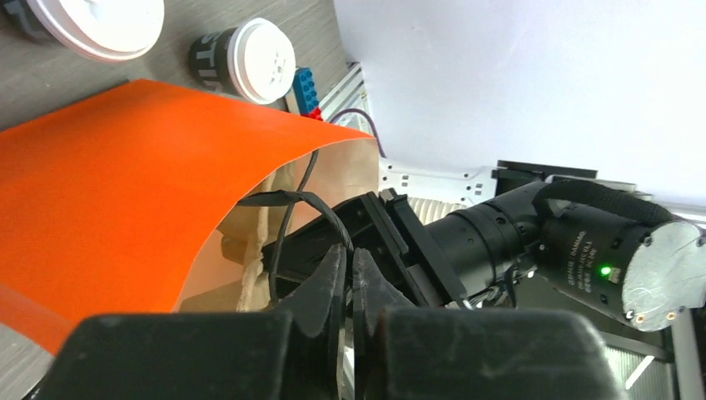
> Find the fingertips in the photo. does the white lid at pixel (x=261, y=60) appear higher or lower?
higher
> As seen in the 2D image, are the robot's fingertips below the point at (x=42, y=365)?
no
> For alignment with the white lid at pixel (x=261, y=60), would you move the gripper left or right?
left
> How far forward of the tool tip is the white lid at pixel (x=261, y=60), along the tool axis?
11.3 inches
